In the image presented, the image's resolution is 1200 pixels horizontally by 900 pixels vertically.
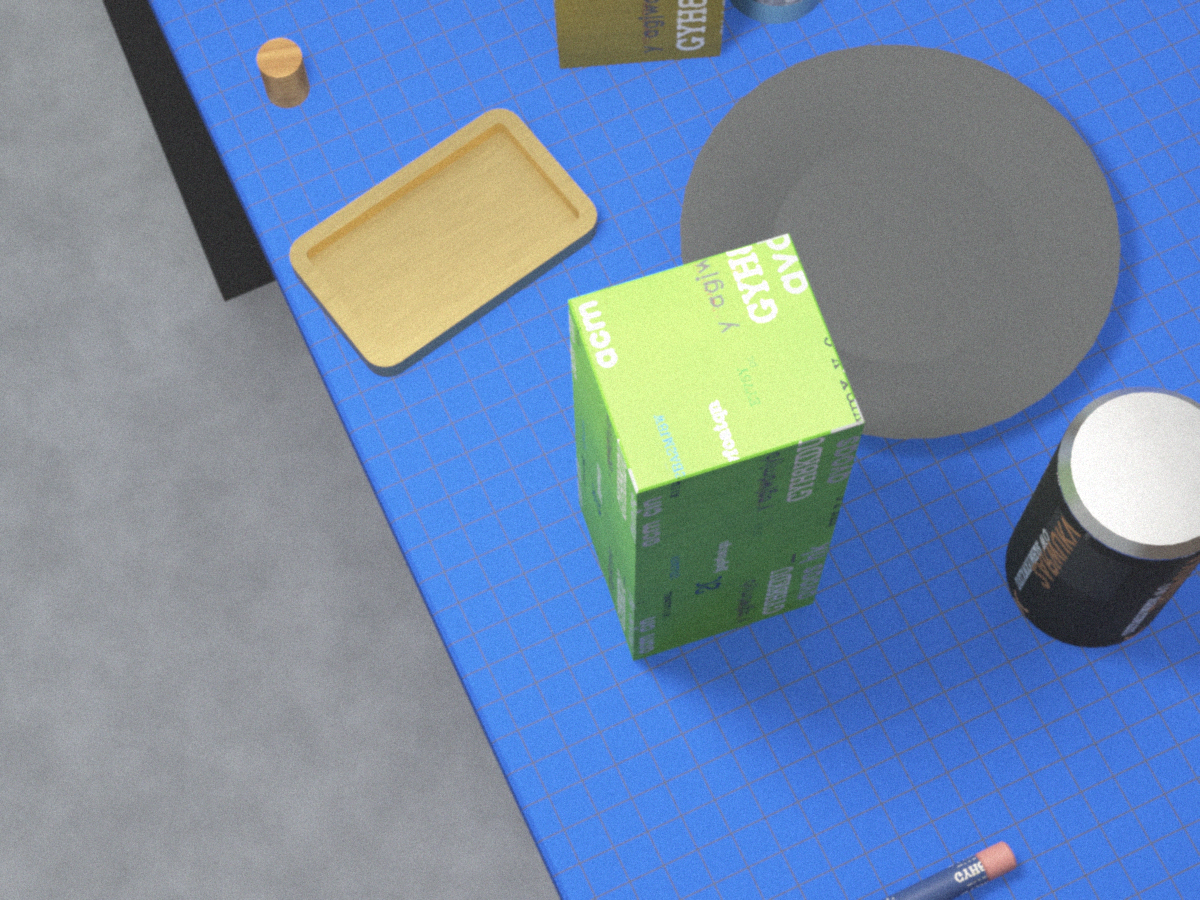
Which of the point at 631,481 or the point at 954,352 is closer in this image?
the point at 631,481

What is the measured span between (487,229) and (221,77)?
14.4 centimetres

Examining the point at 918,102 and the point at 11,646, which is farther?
the point at 11,646

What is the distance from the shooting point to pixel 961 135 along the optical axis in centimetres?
94.6

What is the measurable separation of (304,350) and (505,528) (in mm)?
1041

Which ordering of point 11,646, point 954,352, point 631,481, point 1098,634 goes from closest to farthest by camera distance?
1. point 631,481
2. point 1098,634
3. point 954,352
4. point 11,646

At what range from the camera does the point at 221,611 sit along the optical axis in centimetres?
181.6

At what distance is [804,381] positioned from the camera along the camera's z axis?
0.697 meters

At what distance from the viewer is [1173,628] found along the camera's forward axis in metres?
0.873

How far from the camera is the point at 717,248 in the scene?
921mm

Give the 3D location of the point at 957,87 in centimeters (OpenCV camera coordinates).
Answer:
(15.6, -15.9, 94.7)

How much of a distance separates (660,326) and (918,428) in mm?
215

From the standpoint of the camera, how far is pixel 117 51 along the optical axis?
6.601 feet

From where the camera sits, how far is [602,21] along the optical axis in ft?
3.065

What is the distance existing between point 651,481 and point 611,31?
322mm

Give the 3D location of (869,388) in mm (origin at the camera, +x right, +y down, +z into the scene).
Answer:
(112, -26, 900)

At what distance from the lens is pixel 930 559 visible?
885 mm
